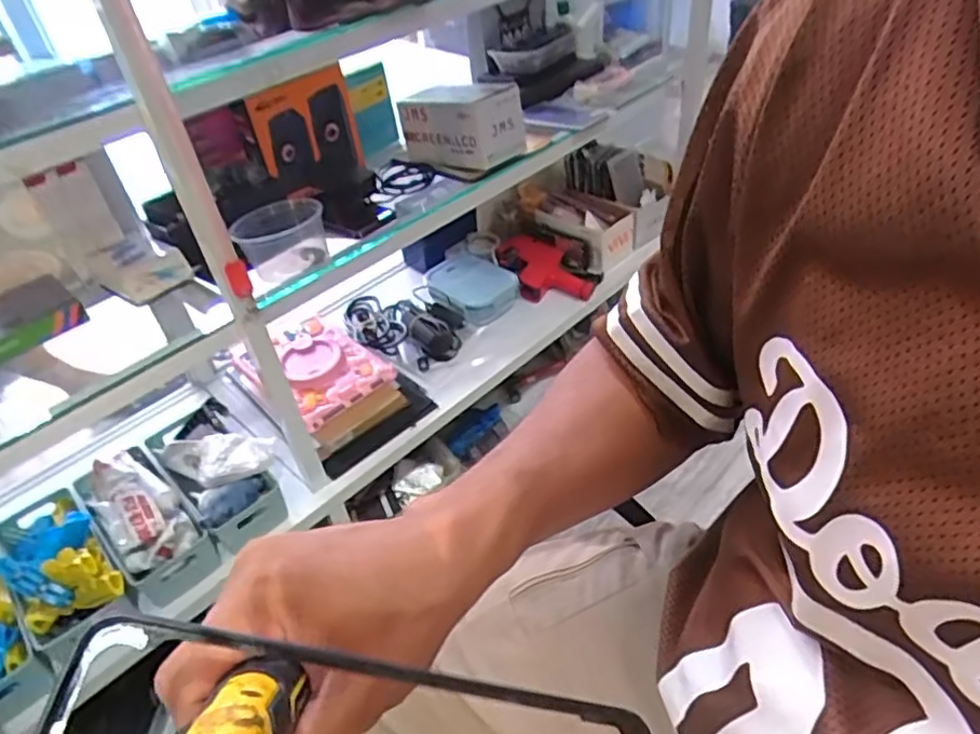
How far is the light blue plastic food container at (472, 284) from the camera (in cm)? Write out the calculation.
Edge pixels: (441, 262), (506, 311)
True size ≈ 15.4 cm
Size in the image = √((506 − 441)² + (311 − 262)²) = 81 px
Focal length ≈ 660 px
Distance from the camera = focal length × true size / size in the image = 660 × 15.4 / 81 = 125.5 cm
